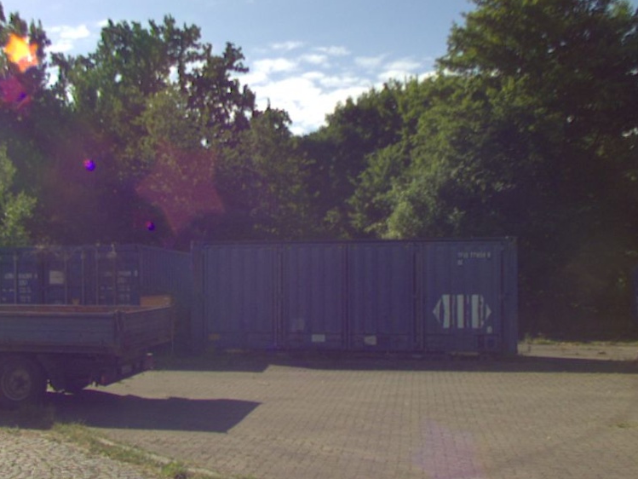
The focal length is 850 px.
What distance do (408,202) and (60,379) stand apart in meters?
23.2

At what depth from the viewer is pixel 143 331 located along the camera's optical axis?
11902mm

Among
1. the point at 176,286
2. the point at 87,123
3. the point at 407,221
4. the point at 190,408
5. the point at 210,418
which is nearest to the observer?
the point at 210,418

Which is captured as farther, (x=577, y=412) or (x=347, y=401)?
(x=347, y=401)

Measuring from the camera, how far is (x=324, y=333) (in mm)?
18930

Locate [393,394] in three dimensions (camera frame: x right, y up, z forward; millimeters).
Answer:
(1078, -2218, 12648)

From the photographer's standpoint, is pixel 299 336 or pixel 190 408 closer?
pixel 190 408

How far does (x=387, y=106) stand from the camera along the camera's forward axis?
69910 millimetres

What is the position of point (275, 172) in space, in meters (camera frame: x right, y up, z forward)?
(-2.40, 3.44, 45.39)

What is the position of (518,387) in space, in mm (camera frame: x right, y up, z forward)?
(3036, -2231, 13548)

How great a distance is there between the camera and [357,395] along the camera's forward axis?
498 inches

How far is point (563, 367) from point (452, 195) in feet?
53.8

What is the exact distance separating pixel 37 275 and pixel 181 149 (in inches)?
992

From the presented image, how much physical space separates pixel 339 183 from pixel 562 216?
1507 inches

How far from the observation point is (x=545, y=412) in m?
11.0

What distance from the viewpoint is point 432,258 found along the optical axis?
18827 mm

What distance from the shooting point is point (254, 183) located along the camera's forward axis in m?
45.9

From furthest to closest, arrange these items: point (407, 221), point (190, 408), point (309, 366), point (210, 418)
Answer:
point (407, 221), point (309, 366), point (190, 408), point (210, 418)

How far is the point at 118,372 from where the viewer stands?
38.8 ft

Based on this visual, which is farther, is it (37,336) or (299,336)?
(299,336)

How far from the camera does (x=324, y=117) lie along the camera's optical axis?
7065 cm

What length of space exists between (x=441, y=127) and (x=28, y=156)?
19.7 meters

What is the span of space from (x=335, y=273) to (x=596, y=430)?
9746mm
